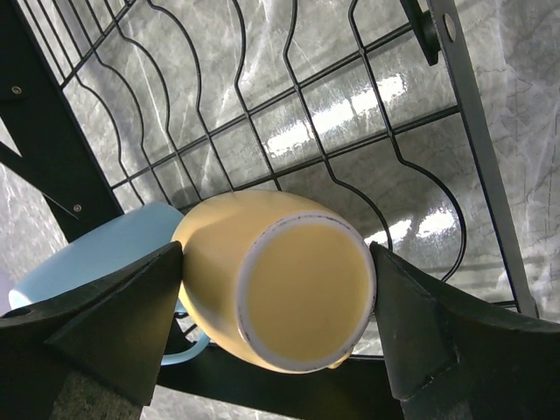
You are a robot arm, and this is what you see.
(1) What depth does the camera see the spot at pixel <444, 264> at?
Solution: 18.4 cm
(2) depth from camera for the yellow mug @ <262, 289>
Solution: 11.3 cm
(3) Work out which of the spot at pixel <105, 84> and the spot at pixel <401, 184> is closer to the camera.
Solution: the spot at pixel <401, 184>
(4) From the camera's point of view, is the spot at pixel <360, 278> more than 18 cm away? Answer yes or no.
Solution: no
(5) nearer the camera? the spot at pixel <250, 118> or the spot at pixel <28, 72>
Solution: the spot at pixel <250, 118>
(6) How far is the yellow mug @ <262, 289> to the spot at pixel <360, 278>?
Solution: 3.5 cm
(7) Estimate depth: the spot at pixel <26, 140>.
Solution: 25.2 cm
